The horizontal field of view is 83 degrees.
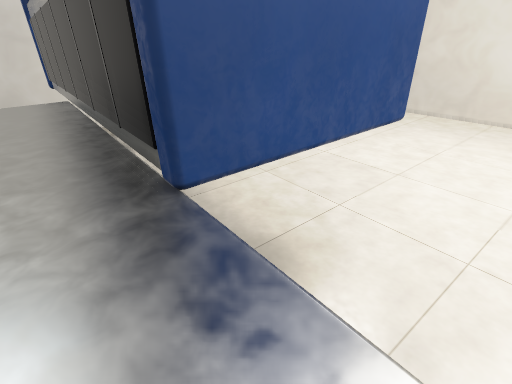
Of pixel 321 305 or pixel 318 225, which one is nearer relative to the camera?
pixel 321 305

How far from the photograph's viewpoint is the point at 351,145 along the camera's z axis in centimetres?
317.9

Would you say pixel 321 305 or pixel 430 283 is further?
pixel 430 283

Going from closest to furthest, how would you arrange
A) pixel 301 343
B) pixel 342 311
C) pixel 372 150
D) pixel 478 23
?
pixel 301 343 → pixel 342 311 → pixel 372 150 → pixel 478 23

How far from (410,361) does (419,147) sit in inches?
102.38

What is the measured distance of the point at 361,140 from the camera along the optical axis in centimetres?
333.1

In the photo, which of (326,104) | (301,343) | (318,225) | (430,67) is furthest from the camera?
(430,67)

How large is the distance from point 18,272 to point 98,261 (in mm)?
93

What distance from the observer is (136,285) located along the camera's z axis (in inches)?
13.19

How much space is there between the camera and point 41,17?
127.7 cm

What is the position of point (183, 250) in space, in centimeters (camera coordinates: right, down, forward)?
(-9.8, 7.9, 39.0)

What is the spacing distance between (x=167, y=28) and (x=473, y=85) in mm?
4671

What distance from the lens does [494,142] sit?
10.402 feet

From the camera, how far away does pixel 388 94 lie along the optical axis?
86.0cm

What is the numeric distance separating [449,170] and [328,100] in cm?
237.4

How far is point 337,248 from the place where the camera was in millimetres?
1606

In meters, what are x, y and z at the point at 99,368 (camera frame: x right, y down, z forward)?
(-0.136, 0.153, 0.250)

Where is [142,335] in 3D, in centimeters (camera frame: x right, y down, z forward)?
(-10.9, 13.8, 27.7)

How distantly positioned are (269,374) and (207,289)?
11.6cm

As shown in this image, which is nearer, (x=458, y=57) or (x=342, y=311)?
(x=342, y=311)

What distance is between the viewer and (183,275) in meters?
0.348

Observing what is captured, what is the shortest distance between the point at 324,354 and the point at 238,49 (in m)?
0.474

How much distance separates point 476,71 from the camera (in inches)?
147.00
